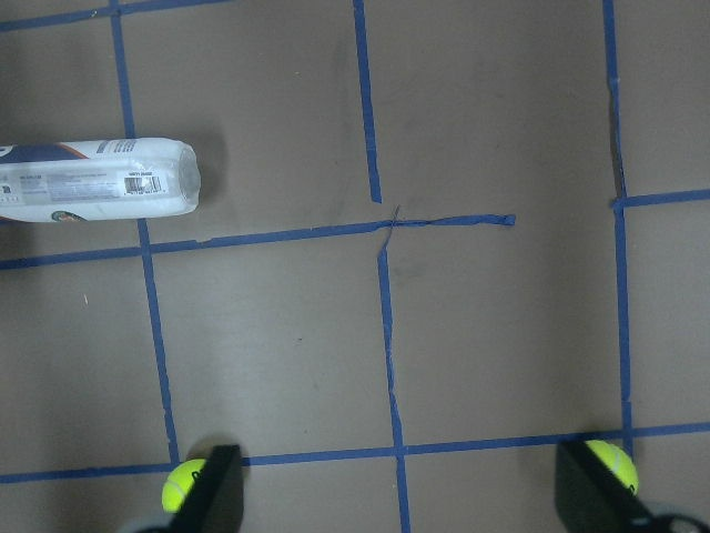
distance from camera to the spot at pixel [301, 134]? 51.7 centimeters
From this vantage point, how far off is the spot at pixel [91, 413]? 56.0 centimeters
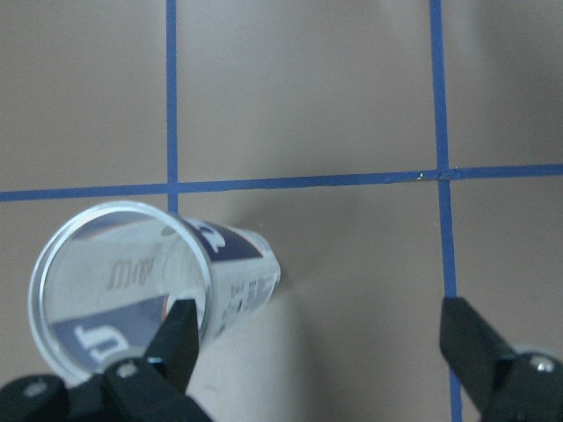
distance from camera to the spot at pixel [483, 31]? 35.5 centimeters
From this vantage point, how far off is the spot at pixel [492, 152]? 34.6 centimeters
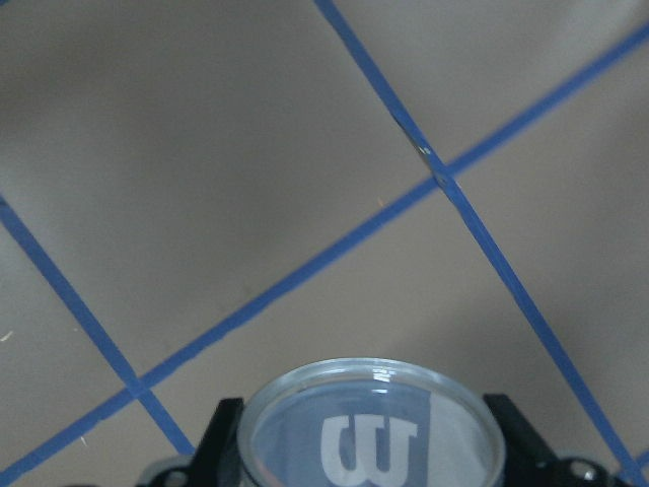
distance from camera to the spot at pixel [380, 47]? 28.3 centimeters
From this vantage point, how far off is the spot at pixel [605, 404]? 32.1 centimeters
